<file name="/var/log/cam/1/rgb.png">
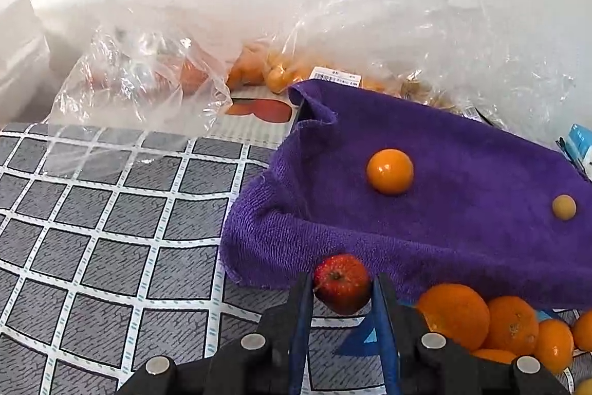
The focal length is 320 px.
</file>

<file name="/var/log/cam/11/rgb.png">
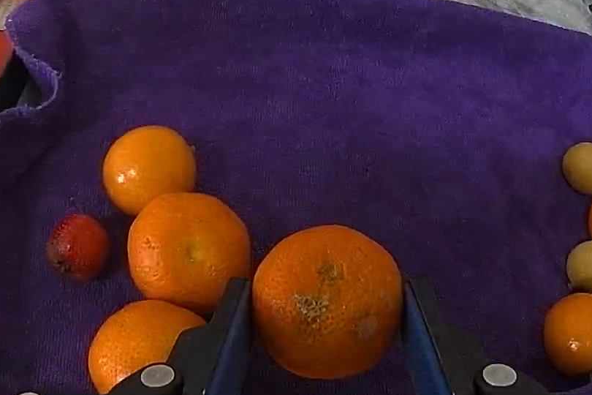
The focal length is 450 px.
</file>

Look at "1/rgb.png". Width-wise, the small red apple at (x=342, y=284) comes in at 1 in.
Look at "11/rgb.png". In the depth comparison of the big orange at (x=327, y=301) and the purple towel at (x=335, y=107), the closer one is the big orange.
